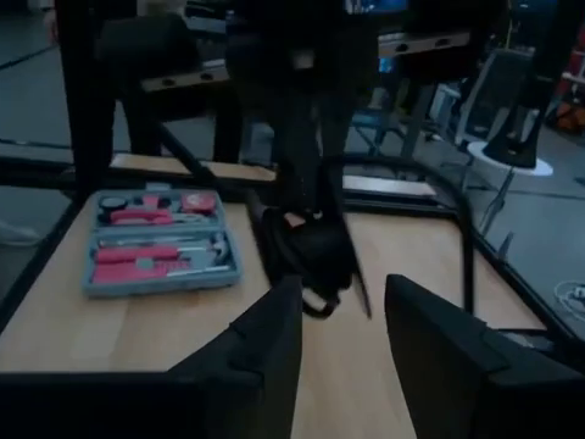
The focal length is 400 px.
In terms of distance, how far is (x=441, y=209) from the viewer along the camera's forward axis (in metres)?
0.87

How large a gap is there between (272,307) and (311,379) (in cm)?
39.8

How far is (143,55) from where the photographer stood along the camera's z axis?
0.615ft

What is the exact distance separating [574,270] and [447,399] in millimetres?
2892

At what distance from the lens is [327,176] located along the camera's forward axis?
0.610 feet

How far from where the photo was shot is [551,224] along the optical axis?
291.3cm

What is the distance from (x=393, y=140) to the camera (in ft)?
11.13

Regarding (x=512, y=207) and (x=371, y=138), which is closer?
(x=512, y=207)

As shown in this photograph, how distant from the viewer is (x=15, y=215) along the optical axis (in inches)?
77.16

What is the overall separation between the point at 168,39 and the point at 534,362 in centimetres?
19.2

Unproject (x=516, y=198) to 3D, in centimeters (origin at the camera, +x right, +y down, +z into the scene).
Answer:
(189.2, -18.1, 326.0)

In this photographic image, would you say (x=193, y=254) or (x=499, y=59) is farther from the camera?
(x=499, y=59)

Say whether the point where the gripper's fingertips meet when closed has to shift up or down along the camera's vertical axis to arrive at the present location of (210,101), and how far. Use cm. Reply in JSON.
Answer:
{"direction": "up", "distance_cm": 8.3}

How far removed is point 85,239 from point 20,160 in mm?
274

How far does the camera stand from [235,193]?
0.76m

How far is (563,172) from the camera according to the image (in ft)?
13.40

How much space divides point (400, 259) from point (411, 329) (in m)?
0.63

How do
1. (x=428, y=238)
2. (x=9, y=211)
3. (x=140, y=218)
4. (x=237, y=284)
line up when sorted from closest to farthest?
(x=237, y=284), (x=140, y=218), (x=428, y=238), (x=9, y=211)

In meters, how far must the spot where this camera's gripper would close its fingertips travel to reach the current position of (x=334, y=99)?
0.11

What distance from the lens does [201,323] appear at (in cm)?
49.2

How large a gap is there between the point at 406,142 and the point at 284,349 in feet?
10.07

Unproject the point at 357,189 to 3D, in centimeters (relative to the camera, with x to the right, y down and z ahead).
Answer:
(14.8, -6.8, 89.2)

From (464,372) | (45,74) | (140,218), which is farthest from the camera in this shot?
(45,74)

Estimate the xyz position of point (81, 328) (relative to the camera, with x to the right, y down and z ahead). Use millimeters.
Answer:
(-241, 124, 457)

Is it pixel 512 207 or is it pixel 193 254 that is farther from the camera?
pixel 512 207

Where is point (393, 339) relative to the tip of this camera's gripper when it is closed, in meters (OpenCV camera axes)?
(0.010, 0.011, -0.012)

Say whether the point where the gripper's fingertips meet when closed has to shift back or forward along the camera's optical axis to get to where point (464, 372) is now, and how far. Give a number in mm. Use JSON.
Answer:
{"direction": "back", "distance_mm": 47}
